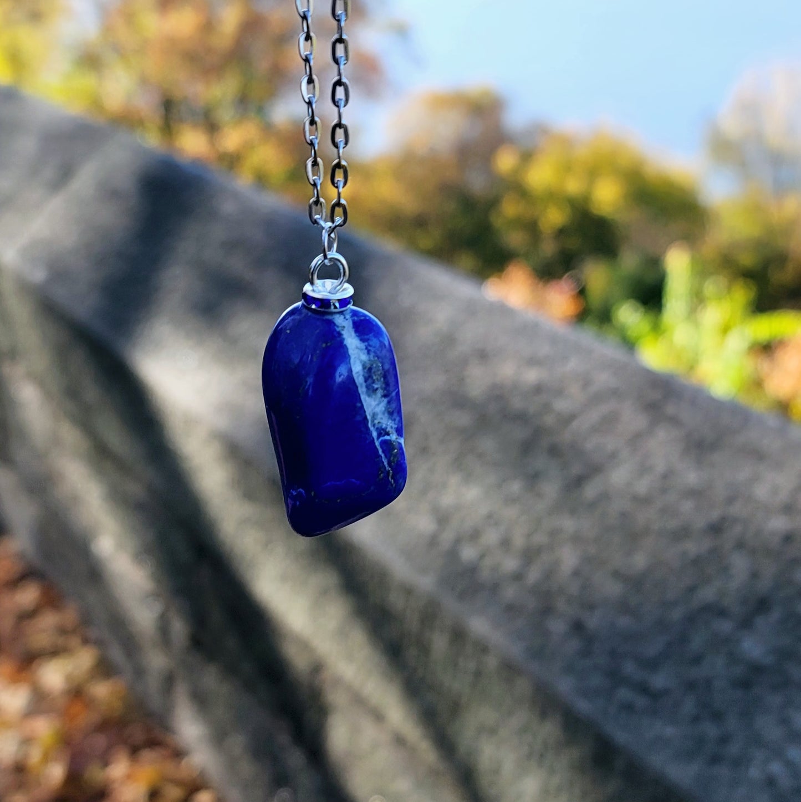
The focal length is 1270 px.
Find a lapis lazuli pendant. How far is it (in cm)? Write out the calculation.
Position in the image: (333, 410)
Endpoints: (324, 280), (343, 525)
Span in pixels = sqrt((343 - 324)**2 + (525 - 280)**2) = 246 px
Physical span ~ 2.6 cm
Depth = focal length * physical span / span in pixels = 1270 * 2.6 / 246 = 13.4 cm
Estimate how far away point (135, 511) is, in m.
0.160
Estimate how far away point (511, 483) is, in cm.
14.4
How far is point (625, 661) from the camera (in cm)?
13.9
